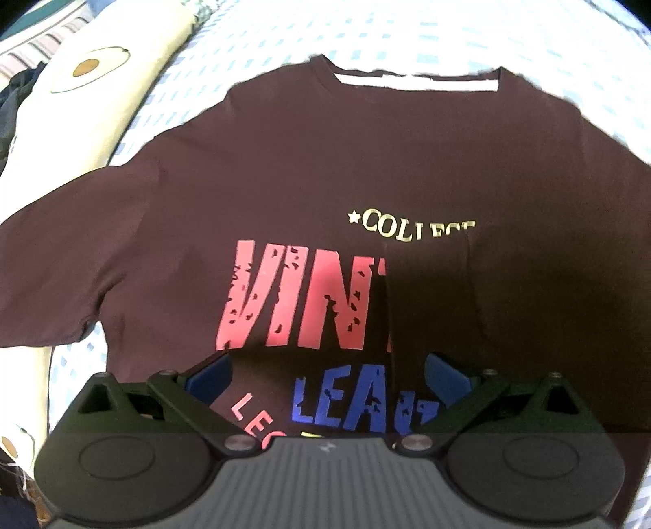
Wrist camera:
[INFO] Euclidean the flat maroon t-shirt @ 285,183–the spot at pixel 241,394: 173 millimeters
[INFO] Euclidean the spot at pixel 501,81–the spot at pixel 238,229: 305 millimeters
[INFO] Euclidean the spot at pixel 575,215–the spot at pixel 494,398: 210 millimeters
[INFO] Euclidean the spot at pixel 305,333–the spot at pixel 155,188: 229 millimeters
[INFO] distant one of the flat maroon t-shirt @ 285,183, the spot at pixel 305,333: the flat maroon t-shirt @ 285,183
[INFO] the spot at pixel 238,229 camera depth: 244 millimeters
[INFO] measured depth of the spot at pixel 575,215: 184 millimeters
